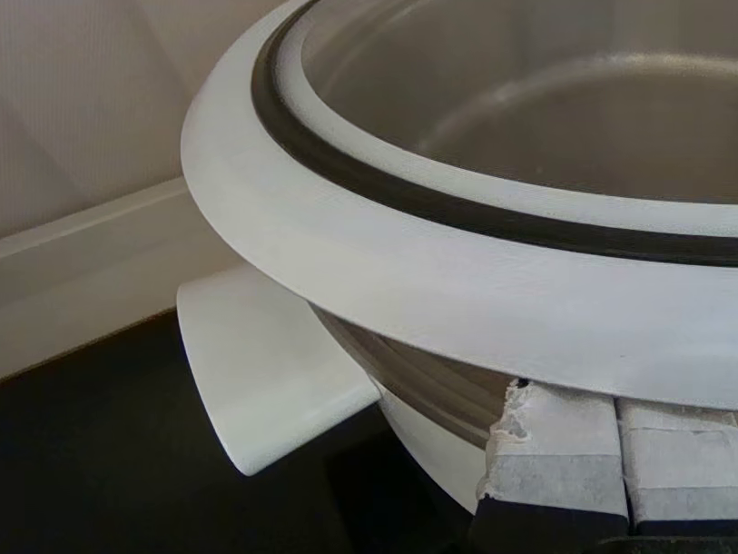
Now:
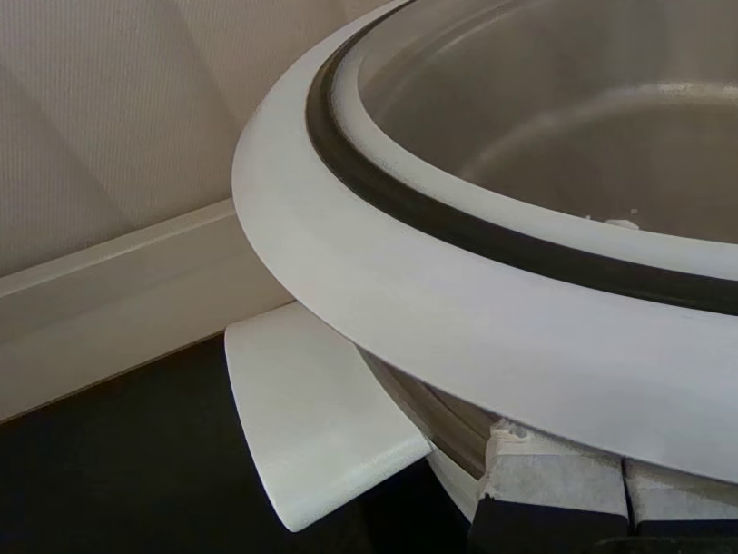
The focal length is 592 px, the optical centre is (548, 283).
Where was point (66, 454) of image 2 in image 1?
[28, 425]
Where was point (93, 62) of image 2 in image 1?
[39, 35]
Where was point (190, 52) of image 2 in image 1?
[140, 26]
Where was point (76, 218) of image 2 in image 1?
[30, 195]
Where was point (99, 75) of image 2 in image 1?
[46, 49]
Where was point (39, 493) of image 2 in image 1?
[2, 463]
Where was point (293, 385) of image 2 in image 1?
[247, 340]
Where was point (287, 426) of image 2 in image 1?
[241, 377]
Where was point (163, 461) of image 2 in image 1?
[127, 429]
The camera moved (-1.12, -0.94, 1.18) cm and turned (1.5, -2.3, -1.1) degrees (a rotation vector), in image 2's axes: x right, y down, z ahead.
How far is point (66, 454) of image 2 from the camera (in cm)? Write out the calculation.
In image 1: (28, 425)
Lens distortion: small
Corrected for the turn = (28, 425) rotated by (-1.5, 2.3, 1.1) degrees = (63, 427)
Shift in y = 427 - 454 = -27 px
Pixels from centre = 427 - 283 = 144 px
Depth = (focal length * move down - pixels from centre * move ahead) / shift = (592 * (-0.94) - 144 * 1.18) / (-27) = (-556.48 - 169.92) / (-27) = -726.4 / (-27) = 26.9 cm
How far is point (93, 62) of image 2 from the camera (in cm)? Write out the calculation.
In image 1: (39, 35)
Lens distortion: small
Corrected for the turn = (39, 35) rotated by (-1.5, 2.3, 1.1) degrees = (88, 52)
Shift in y = 52 - 62 = -10 px
Pixels from centre = 52 - 283 = -231 px
Depth = (focal length * move down - pixels from centre * move ahead) / shift = (592 * (-0.94) - (-231) * 1.18) / (-10) = (-556.48 - (-272.58)) / (-10) = -283.9 / (-10) = 28.4 cm
